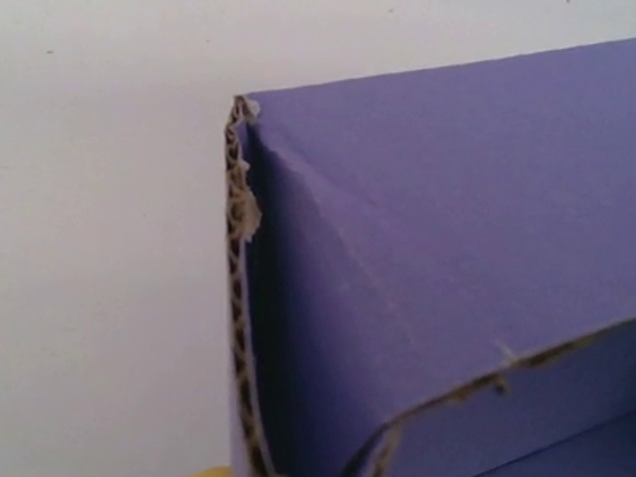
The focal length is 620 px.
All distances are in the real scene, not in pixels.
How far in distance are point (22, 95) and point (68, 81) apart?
21 mm

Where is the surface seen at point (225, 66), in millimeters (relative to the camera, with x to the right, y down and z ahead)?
(-46, -84, 304)

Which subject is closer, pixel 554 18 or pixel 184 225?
pixel 184 225

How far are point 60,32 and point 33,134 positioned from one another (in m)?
0.063

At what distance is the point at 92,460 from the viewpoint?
7.65 inches

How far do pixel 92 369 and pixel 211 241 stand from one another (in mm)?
71

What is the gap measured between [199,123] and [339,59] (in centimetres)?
9.1

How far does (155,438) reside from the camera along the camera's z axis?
204 millimetres

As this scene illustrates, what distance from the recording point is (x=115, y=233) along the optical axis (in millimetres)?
240

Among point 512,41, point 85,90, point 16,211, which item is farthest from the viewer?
point 512,41

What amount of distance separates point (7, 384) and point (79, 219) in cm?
7.1

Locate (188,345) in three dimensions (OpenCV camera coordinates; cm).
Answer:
(-4.8, 4.0, 22.5)

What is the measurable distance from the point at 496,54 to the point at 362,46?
8.4 cm

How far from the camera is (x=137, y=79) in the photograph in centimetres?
28.4

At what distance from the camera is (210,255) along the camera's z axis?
248 millimetres

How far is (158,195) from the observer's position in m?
0.255

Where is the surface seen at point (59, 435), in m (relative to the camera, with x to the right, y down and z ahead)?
(-0.086, 0.066, 0.195)

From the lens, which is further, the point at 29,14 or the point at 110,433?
the point at 29,14

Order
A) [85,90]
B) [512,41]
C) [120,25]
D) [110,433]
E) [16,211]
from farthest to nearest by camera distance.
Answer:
[512,41]
[120,25]
[85,90]
[16,211]
[110,433]

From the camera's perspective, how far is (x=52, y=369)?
0.206 m

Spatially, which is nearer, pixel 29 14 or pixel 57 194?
pixel 57 194

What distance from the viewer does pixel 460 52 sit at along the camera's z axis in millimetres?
362

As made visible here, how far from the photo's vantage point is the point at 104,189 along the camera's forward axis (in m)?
0.249
